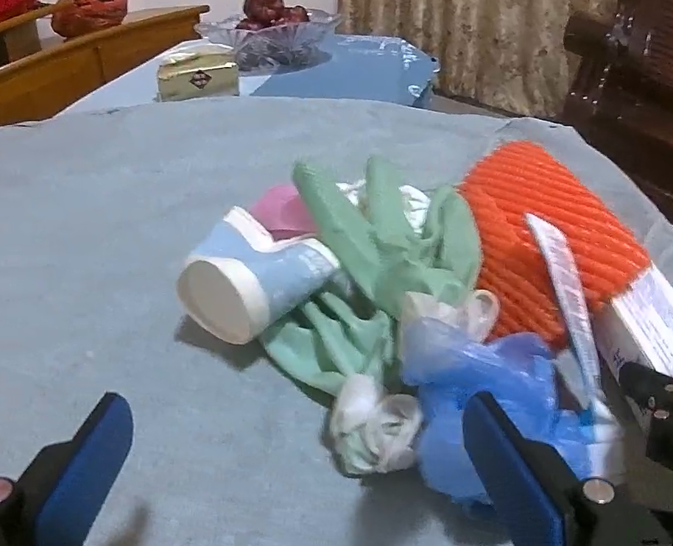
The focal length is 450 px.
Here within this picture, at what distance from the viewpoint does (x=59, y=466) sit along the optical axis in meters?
0.068

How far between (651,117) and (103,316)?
1551mm

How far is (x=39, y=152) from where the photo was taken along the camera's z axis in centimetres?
49.8

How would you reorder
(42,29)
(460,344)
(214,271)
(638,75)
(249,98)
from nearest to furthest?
(460,344) < (214,271) < (249,98) < (42,29) < (638,75)

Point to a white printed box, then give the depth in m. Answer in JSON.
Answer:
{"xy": [657, 327], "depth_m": 0.198}

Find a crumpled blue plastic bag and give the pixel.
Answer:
[488, 387]

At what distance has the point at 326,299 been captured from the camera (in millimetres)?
245

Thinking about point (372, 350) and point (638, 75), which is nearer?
point (372, 350)

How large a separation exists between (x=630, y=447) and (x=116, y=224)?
0.399 m

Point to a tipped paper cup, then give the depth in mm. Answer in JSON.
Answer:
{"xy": [252, 276], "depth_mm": 209}

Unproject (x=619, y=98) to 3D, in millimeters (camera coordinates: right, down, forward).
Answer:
(998, -606, 1273)

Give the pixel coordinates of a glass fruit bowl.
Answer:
(277, 34)

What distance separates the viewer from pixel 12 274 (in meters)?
0.300

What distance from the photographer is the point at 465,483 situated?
134 millimetres

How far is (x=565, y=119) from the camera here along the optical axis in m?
1.179

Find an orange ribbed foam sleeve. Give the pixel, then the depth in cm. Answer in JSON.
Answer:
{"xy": [517, 270], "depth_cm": 22.1}

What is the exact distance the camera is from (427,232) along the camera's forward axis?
0.262 metres

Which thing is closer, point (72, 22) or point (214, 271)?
point (214, 271)

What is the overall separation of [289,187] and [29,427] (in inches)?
8.63

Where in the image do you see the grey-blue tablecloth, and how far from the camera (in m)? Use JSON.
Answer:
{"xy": [61, 254], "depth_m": 0.320}

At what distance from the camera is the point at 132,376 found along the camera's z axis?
23.0cm

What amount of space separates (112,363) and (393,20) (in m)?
2.451

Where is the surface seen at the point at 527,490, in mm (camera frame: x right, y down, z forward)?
(37, 41, 74)
